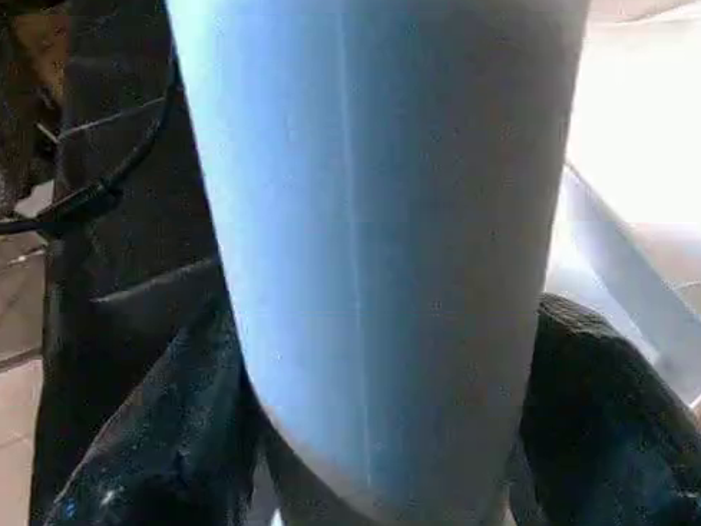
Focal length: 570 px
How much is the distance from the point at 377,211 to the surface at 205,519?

4.0 cm

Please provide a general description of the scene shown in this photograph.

A smooth, pale cylindrical object with a faint lengthwise line dominates the view, with dark gripper fingers visible on either side of its lower part. A black cable and a dark surface appear on the left, with light tiles beyond them. The right side is very bright and contains a pale diagonal strip.

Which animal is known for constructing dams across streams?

The beaver.

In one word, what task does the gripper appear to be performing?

Grasping

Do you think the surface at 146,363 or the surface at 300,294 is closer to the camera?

the surface at 300,294

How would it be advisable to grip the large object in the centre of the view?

Gently and evenly, from opposite sides.

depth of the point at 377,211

5.5 cm

